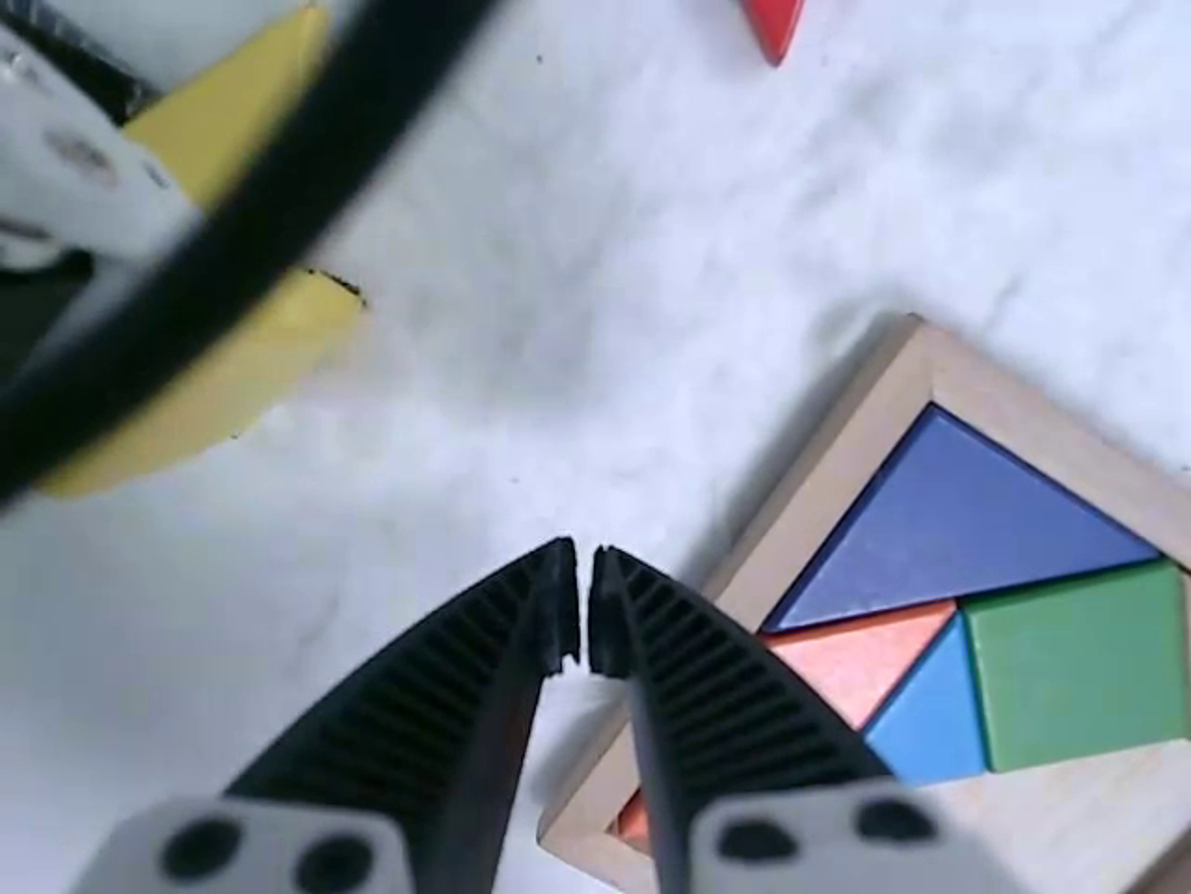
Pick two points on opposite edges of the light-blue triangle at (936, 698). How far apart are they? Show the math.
True size ~ 1.6 cm
Endpoints: (884, 707), (976, 693)
Apparent size = sqrt((976 - 884)**2 + (707 - 693)**2) = 93 px
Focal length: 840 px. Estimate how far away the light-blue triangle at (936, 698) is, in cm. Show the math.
Depth = focal length * true size / apparent size = 840 * 1.6 / 93 = 14.5 cm
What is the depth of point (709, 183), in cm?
13.7
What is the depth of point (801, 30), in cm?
13.0
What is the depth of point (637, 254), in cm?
14.1
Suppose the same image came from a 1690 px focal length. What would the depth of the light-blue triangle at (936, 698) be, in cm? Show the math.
Depth = focal length * true size / apparent size = 1690 * 1.6 / 93 = 29.1 cm
